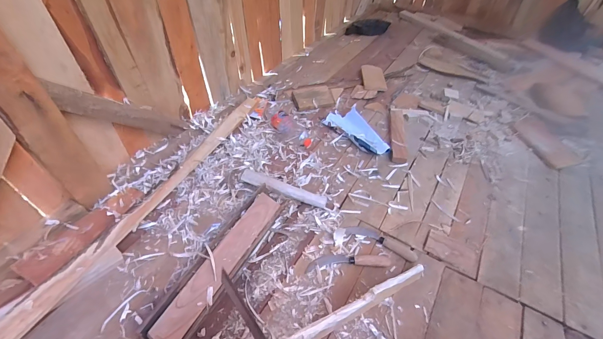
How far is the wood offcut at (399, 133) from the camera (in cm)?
109.2
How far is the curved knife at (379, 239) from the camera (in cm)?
77.6
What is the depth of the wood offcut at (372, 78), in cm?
134.5
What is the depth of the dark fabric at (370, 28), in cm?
174.7
